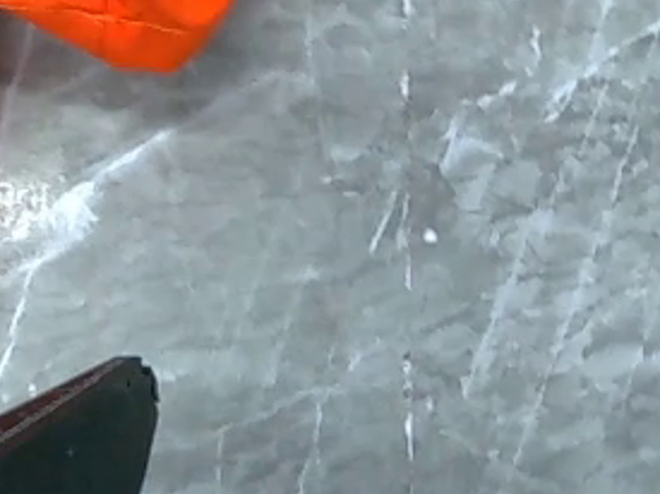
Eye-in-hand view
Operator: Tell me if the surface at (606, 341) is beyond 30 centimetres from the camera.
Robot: Yep
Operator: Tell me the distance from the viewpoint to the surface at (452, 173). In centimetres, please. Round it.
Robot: 35 centimetres
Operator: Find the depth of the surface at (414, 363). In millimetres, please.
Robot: 339 millimetres
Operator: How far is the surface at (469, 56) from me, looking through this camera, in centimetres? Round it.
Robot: 35 centimetres
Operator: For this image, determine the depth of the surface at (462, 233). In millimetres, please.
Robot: 347 millimetres
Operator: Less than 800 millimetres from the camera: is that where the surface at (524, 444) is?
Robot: Yep
